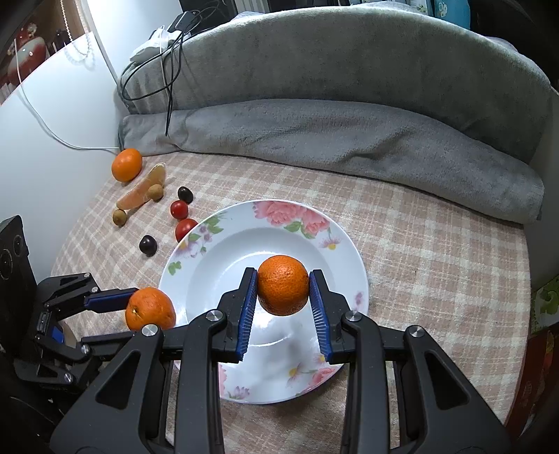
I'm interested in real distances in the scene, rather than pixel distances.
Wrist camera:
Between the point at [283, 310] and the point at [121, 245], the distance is 11.2 inches.
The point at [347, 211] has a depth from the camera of 8.7 inches.
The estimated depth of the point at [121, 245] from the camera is 10.2 inches.
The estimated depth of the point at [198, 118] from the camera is 12.2 inches.
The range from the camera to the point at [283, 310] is 4.4 inches.
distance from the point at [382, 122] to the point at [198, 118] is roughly 11.0 inches
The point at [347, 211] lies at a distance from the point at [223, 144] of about 8.1 inches.
